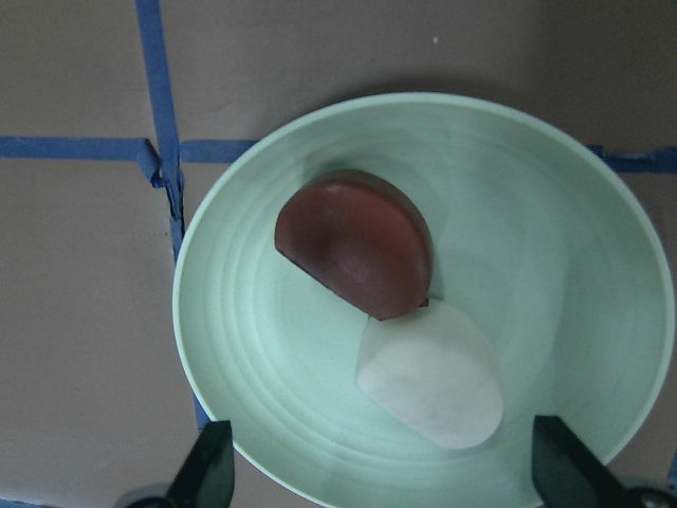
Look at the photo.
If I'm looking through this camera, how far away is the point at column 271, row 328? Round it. It's 23 centimetres away.
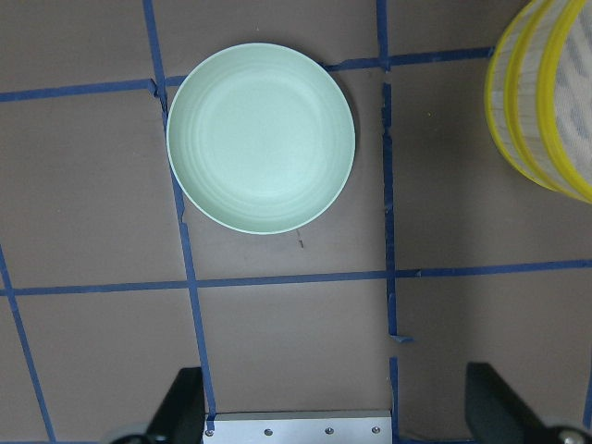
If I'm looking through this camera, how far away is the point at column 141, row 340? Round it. It's 56 centimetres away.
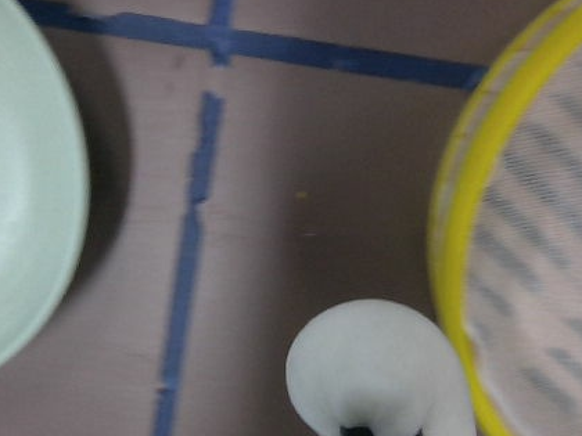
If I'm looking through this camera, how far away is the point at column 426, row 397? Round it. It's 16 centimetres away.
